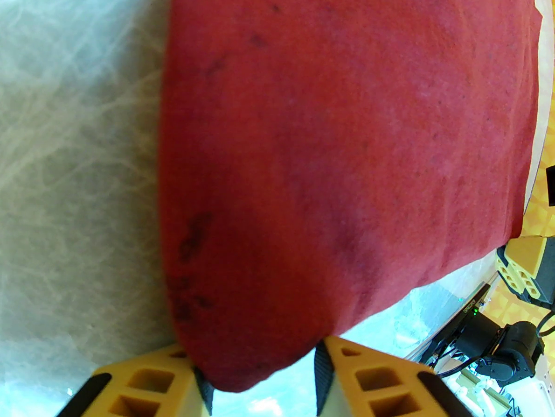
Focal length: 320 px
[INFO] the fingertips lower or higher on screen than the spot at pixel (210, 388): higher
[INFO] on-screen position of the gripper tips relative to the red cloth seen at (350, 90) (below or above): below
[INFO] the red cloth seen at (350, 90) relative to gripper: 1.1 inches to the right, 2.8 inches up, 0.4 inches forward
